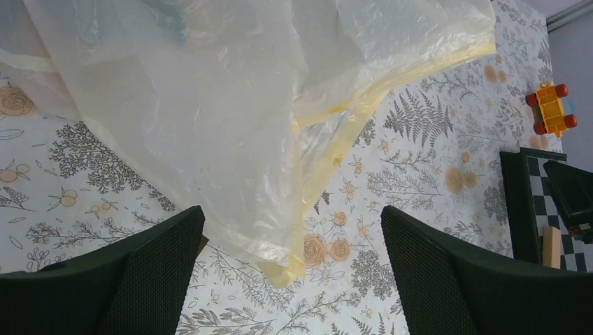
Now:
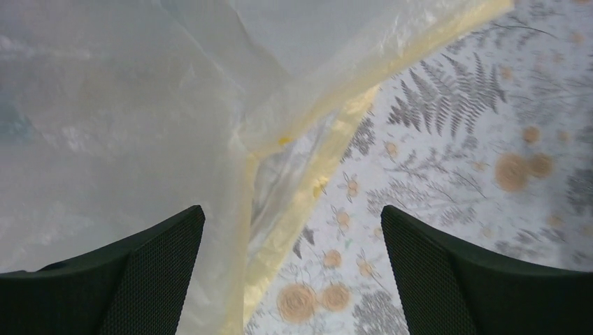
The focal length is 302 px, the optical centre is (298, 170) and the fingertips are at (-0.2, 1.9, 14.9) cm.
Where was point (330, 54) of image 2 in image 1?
[395, 52]
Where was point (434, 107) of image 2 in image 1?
[412, 123]
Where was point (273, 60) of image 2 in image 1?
[353, 47]
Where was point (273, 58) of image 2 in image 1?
[353, 46]
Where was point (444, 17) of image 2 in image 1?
[464, 46]
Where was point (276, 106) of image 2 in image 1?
[344, 81]
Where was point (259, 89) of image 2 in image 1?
[330, 67]
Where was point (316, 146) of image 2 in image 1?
[337, 129]
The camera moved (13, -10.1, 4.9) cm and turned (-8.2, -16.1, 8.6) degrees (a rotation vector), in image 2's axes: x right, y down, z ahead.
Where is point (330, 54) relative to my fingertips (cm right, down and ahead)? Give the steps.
Match in image 1: (395, 52)
Lens distortion: small
Corrected for the turn = (395, 52) rotated by (8.2, 16.1, -8.6) degrees = (486, -47)
Shift in x = 486 − 330 = 156 px
Pixels from centre = 486 − 298 = 188 px
Depth = (focal length × move right − pixels from centre × move ahead) / shift = (302 × 13 − 188 × 4.9) / 156 = (3926 − 921.2) / 156 = 3004.8 / 156 = 19.3 cm
Right of the camera = (x − centre x) × depth / focal length = (330 − 298) × 19.3 / 302 = 2.0 cm
Down from the camera = (y − centre y) × depth / focal length = (54 − 170) × 19.3 / 302 = -7.4 cm
Offset = (right, down, depth) − fingertips = (2.0, -7.4, 19.3) − (-0.2, 1.9, 14.9) = (2.2, -9.3, 4.4) cm
Would the fingertips close on that exact spot? no
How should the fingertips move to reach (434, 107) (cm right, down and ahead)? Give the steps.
Match in image 1: (412, 123)
Lens distortion: small
Corrected for the turn = (412, 123) rotated by (8.2, 16.1, -8.6) degrees = (517, 38)
Shift in x = 517 − 434 = 83 px
Pixels from centre = 517 − 298 = 219 px
Depth = (focal length × move right − pixels from centre × move ahead) / shift = (302 × 13 − 219 × 4.9) / 83 = (3926 − 1073.1) / 83 = 2852.9 / 83 = 34.4 cm
Right of the camera ≈ 15.7 cm
Down from the camera ≈ -7.3 cm
Offset = (right, down, depth) − fingertips = (15.7, -7.3, 34.4) − (-0.2, 1.9, 14.9) = (15.9, -9.2, 19.5) cm
Would the fingertips close on that exact spot? no
